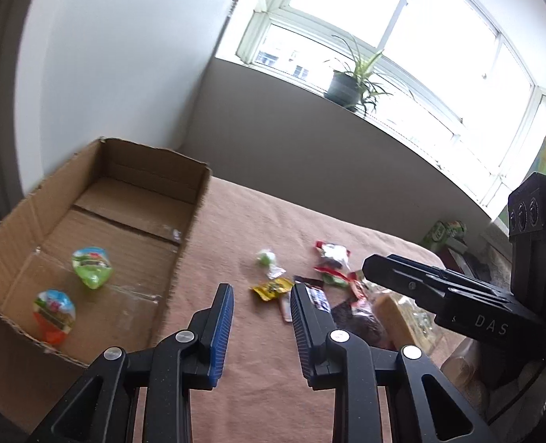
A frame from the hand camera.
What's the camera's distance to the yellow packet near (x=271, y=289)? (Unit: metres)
0.259 m
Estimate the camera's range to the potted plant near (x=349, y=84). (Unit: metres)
0.718 m
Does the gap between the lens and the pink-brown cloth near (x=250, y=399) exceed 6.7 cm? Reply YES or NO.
YES
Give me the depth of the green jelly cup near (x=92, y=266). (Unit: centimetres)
16.8 cm
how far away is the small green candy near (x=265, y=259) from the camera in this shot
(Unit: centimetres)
29.4 cm
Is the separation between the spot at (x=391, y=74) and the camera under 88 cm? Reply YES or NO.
NO
